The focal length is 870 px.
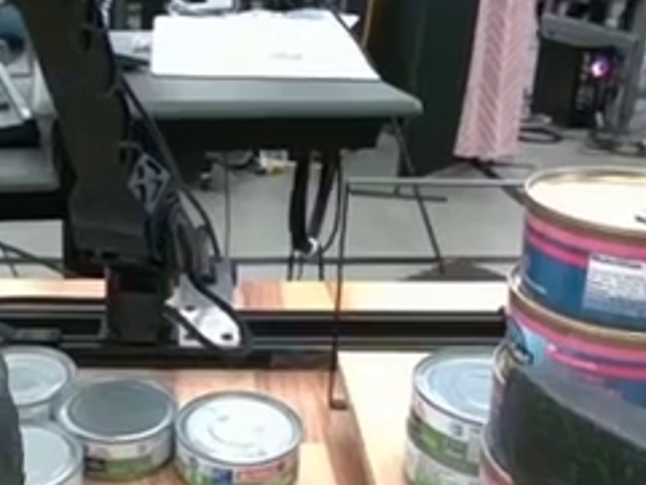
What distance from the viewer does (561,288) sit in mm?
352

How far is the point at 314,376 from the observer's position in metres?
0.720

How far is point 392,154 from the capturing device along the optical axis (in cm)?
382.4

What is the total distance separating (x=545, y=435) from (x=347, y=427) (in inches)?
22.34

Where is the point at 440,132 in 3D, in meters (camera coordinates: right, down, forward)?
(0.484, -0.467, 3.814)

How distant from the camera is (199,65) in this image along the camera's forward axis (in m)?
1.140

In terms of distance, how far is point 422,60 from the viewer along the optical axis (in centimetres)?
365.9

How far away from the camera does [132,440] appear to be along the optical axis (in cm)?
56.3

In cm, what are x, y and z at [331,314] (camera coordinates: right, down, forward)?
(0.5, 6.5, 79.4)

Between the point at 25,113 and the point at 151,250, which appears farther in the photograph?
the point at 25,113

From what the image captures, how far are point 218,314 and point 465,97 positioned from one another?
3.257 meters

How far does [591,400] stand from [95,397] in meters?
0.547

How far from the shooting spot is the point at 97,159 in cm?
60.3

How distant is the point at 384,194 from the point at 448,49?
64.8 centimetres

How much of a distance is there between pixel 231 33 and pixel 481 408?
2.993 feet

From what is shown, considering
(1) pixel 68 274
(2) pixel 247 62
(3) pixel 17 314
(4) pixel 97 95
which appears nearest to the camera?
(4) pixel 97 95

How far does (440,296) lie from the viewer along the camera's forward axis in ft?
2.767

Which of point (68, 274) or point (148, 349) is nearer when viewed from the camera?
point (148, 349)

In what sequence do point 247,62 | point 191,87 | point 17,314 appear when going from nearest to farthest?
point 17,314
point 191,87
point 247,62

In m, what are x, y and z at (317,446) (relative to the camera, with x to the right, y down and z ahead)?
(-0.006, 0.146, 0.630)

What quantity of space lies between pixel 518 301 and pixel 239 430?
26.9 cm

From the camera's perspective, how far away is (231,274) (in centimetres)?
82.8

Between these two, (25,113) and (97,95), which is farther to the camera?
(25,113)
